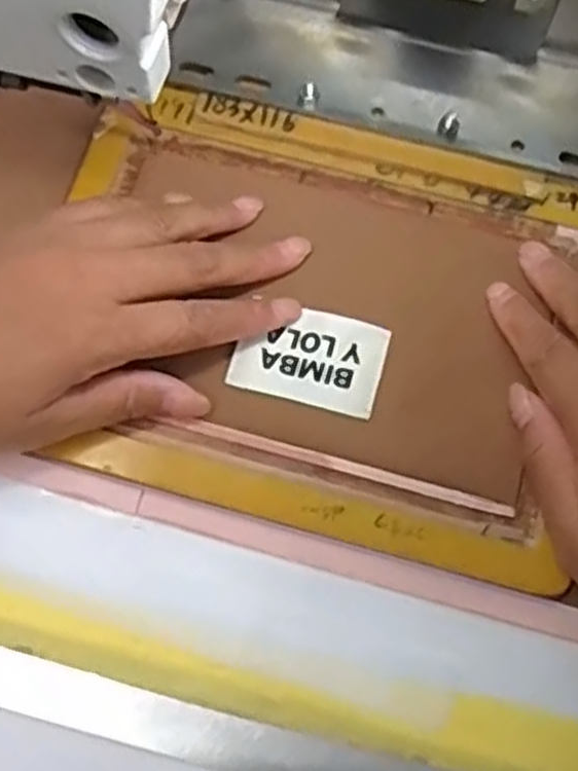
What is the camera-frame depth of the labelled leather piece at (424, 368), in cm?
32.2
